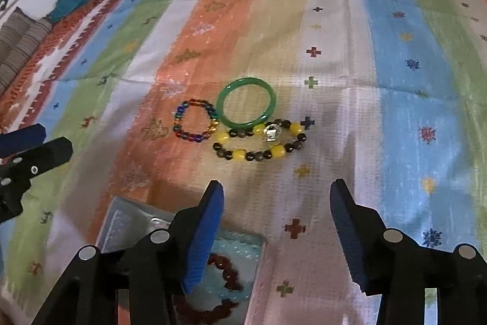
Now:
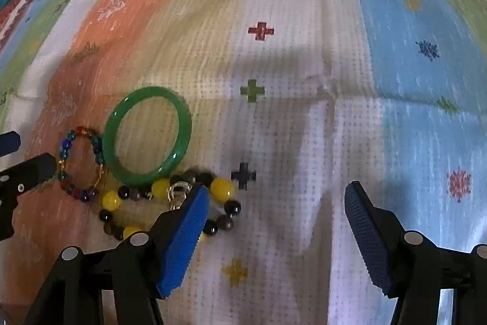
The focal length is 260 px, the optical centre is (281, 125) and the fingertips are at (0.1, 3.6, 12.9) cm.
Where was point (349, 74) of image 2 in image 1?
[363, 76]
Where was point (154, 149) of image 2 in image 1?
[253, 110]
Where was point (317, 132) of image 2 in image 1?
[346, 102]
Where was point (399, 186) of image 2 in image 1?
[389, 131]
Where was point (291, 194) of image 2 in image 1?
[332, 130]
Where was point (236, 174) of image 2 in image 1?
[303, 122]
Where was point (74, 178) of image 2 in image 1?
[187, 129]
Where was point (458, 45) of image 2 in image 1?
[433, 61]
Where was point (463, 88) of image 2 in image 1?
[434, 85]
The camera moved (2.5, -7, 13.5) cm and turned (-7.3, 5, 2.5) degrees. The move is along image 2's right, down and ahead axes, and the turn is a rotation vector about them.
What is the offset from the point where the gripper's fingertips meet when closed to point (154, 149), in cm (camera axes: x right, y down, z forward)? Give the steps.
In image 1: (253, 110)
Lens distortion: too large to triangulate
Depth by eye ≈ 16.1 cm
Right of the camera ≈ -8.6 cm
Down from the camera ≈ 1.6 cm
From the fingertips = (right, down, depth) - fingertips = (-8.6, 1.6, 16.1) - (0.1, 3.6, 12.9) = (-8.7, -2.0, 3.2) cm
Is that point where the fingertips would close? no
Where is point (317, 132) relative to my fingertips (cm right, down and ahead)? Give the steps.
In image 1: (346, 102)
Lens distortion: small
With the camera's turn undone = (346, 102) rotated by (7.3, -5, -2.5) degrees = (322, 66)
Disparity in y = 66 - 132 = -66 px
Pixels from centre = 66 - 125 = -59 px
Depth = (focal length * move down - pixels from centre * move ahead) / disparity = (260 * (-7) - (-59) * 13.5) / (-66) = (-1820 - (-796.5)) / (-66) = -1023.5 / (-66) = 15.5 cm
Right of the camera = (x - centre x) * depth / focal length = (317 - 281) * 15.5 / 260 = 2.1 cm
Down from the camera = (y - centre y) * depth / focal length = (132 - 125) * 15.5 / 260 = 0.4 cm
From the fingertips = (right, down, depth) - fingertips = (2.1, 0.4, 15.5) - (0.1, 3.6, 12.9) = (2.0, -3.2, 2.6) cm
Is that point where the fingertips would close? no
